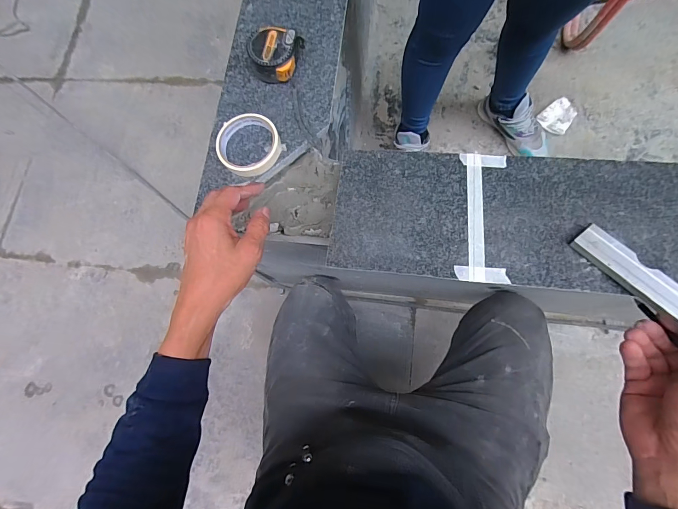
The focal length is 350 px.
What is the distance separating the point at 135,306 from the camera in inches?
37.34

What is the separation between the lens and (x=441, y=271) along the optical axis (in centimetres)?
41.1

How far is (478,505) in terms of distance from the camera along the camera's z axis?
40.8 cm

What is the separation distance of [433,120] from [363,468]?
3.516 feet

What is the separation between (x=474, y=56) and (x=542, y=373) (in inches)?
44.64

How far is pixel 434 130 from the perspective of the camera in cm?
114.7

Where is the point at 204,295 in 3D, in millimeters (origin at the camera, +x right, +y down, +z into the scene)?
(-130, 39, 336)

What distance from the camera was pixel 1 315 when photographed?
979 mm

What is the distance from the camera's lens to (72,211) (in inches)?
41.40

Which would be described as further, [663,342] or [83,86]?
[83,86]

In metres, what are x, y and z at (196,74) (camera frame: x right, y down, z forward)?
(-0.476, -0.600, 1.157)

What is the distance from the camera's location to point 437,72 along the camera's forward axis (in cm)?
84.0

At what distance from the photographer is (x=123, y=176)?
1.065m

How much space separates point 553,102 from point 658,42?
43.7cm

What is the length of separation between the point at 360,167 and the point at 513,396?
38.6 cm

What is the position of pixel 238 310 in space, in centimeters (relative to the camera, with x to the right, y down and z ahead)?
(-25.6, 14.4, 88.4)

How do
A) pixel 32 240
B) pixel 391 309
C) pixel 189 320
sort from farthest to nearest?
pixel 32 240 > pixel 391 309 > pixel 189 320

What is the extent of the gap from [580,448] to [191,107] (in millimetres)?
1350

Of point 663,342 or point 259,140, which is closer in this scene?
point 663,342

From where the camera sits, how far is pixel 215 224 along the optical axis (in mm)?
353

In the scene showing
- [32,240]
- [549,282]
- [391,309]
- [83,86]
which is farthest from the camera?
[83,86]

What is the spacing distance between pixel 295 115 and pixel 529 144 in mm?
844
